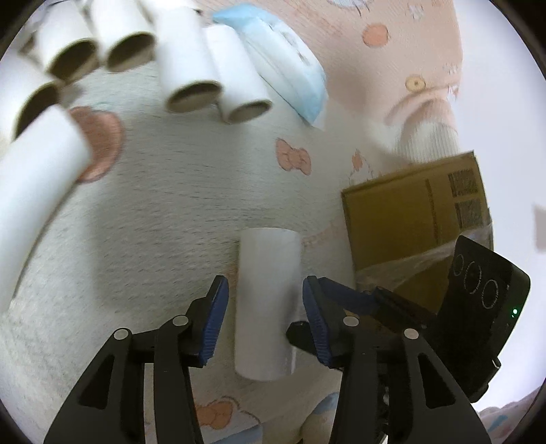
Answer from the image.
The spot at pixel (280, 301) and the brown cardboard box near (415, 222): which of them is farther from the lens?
The farther one is the brown cardboard box near (415, 222).

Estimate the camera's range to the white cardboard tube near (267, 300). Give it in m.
Maybe 0.127 metres.

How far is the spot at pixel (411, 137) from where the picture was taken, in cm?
The camera is 41.6 centimetres from the spot at pixel (411, 137).

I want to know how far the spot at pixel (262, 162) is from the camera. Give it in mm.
183 millimetres or so.

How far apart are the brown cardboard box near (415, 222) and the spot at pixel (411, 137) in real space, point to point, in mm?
Just about 371 millimetres.

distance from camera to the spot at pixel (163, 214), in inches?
Estimated at 4.7 inches.

